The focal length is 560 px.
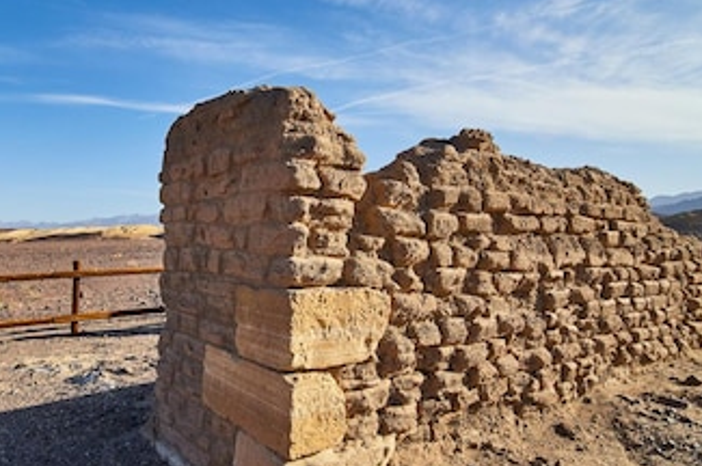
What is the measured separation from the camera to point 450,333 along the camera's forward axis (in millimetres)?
4214

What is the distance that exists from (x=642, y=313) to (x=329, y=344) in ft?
15.1

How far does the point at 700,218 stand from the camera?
126ft

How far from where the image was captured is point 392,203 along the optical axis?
3.87 m

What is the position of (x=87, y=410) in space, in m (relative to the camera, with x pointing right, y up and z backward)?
(-2.55, -1.74, -5.05)

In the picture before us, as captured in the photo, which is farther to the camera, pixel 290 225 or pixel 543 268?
pixel 543 268

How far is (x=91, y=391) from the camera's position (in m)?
5.61

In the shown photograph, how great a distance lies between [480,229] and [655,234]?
345 centimetres

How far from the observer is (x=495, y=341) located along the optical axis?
465 cm

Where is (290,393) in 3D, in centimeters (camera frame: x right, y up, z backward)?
(-35, -89, -309)

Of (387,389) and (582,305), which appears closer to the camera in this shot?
(387,389)

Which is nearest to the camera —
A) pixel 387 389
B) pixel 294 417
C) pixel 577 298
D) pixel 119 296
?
pixel 294 417

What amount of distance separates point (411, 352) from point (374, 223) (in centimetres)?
91

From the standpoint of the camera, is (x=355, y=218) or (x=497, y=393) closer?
(x=355, y=218)

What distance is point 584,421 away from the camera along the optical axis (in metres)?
5.23

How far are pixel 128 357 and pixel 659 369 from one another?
6.33 metres

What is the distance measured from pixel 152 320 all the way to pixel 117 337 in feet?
7.89

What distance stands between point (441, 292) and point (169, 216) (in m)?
2.23

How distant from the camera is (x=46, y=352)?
24.0 feet

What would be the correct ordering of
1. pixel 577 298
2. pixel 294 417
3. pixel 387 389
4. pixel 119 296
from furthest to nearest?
pixel 119 296 → pixel 577 298 → pixel 387 389 → pixel 294 417

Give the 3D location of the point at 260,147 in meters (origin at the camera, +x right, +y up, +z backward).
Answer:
(-0.58, 0.53, -3.48)

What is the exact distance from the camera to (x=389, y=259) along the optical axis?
12.9ft

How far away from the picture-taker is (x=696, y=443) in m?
5.10
